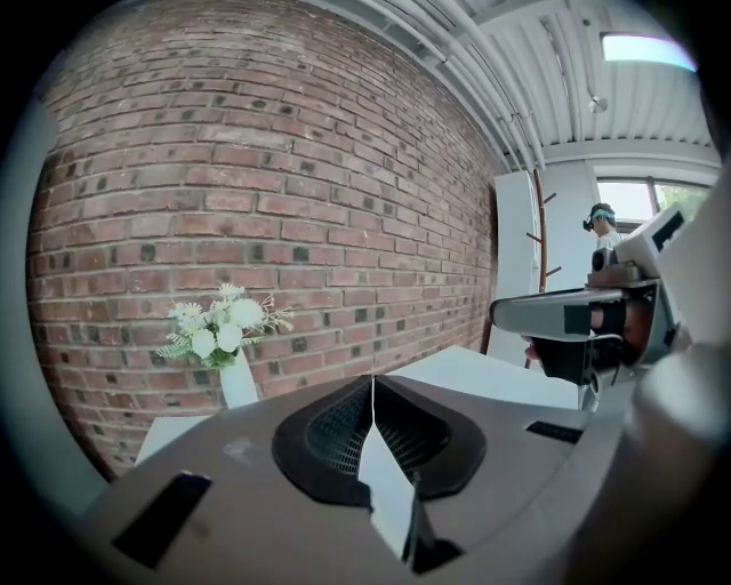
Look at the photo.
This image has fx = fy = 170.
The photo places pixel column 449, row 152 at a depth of 723 mm.
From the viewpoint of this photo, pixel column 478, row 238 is 956 mm away.
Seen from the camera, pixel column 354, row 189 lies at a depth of 463 mm.
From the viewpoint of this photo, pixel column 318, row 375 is 461 mm away.
